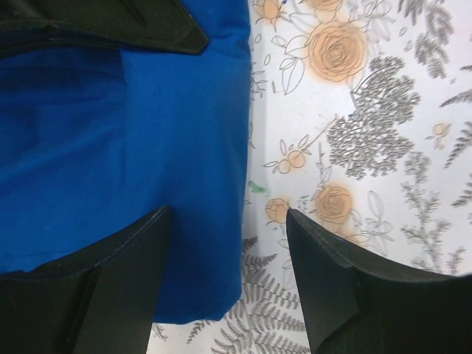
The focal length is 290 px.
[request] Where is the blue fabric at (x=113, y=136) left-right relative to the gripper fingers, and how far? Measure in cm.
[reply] Just about 7.5 centimetres left.
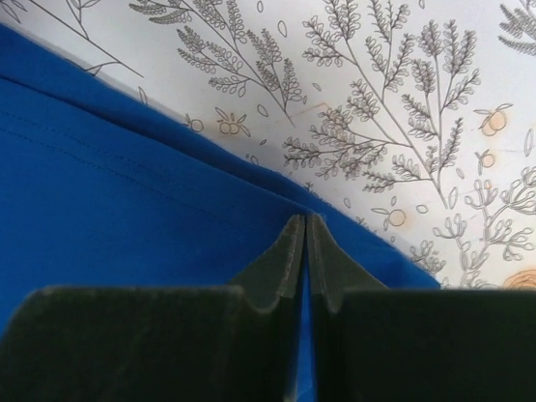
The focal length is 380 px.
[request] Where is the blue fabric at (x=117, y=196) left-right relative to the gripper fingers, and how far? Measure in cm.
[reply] Just about 8.4 centimetres left.
